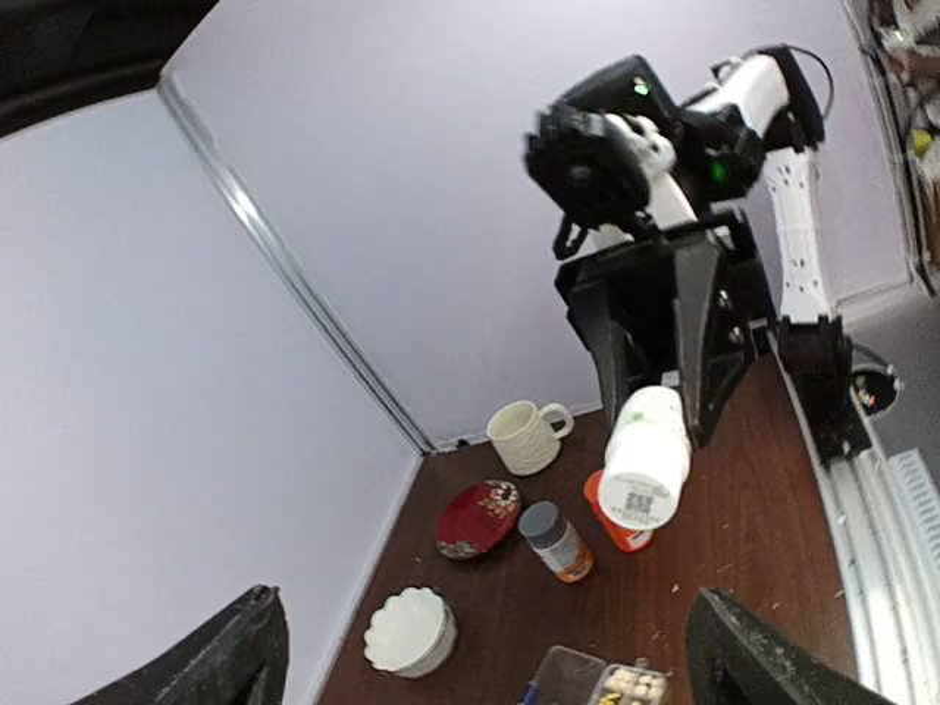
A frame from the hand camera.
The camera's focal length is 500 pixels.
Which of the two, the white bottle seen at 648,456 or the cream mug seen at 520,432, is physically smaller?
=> white bottle
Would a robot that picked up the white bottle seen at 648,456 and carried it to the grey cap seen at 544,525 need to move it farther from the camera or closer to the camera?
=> farther
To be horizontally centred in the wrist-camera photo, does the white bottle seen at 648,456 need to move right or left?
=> left
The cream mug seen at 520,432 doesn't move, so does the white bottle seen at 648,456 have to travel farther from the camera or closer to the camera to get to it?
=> farther
